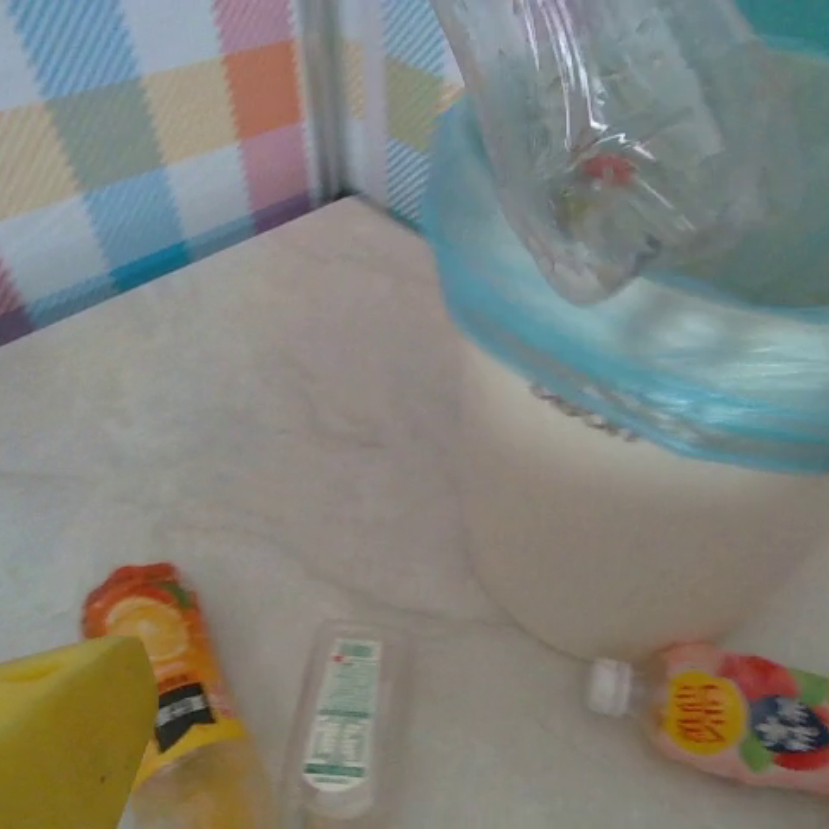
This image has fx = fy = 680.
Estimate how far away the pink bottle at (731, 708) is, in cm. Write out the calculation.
Real size ≈ 6.6 cm
Endpoints: (715, 775), (745, 654)
Apparent size = √((745 - 715)² + (775 - 654)²) = 125 px
Distance = focal length · real size / apparent size = 680 · 6.6 / 125 = 35.9 cm
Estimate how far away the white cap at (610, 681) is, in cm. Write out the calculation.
Real size ≈ 2.9 cm
Endpoints: (607, 713), (613, 660)
Apparent size = √((613 - 607)² + (713 - 660)²) = 53 px
Distance = focal length · real size / apparent size = 680 · 2.9 / 53 = 37.2 cm
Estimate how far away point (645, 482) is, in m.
0.282
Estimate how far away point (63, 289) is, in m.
0.679
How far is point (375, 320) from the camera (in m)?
0.658
